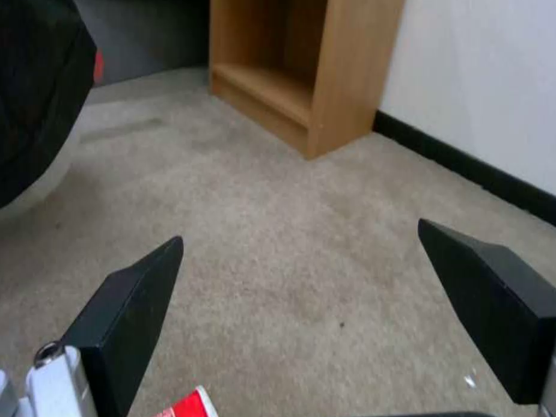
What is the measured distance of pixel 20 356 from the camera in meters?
0.29

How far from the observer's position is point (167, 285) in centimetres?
11.2

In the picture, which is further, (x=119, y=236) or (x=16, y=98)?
(x=119, y=236)

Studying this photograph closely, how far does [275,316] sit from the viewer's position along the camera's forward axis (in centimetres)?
37.4

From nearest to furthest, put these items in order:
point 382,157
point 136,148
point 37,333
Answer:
point 37,333 → point 136,148 → point 382,157

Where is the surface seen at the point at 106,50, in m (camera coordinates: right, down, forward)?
(-0.457, -0.317, 0.779)

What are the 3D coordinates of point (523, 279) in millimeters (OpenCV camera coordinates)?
(69, 15, 83)

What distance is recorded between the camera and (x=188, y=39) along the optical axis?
102.0 centimetres

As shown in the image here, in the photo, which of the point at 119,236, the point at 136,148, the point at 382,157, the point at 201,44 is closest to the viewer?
the point at 119,236

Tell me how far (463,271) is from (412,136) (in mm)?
805

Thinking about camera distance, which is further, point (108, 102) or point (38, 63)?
point (108, 102)

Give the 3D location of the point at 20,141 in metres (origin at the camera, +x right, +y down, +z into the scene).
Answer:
(-0.202, -0.039, 0.230)

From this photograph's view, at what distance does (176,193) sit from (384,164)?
502 millimetres

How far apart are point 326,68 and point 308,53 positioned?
405 millimetres

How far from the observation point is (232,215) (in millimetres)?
502

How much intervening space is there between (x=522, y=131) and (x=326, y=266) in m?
0.56

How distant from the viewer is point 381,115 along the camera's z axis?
0.87 m

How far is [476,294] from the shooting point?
0.09 m

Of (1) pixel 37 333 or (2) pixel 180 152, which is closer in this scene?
(1) pixel 37 333

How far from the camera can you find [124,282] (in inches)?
3.68

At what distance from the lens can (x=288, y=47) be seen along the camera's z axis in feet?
3.40

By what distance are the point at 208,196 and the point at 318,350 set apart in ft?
0.94

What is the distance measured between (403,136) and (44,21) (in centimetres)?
81.6
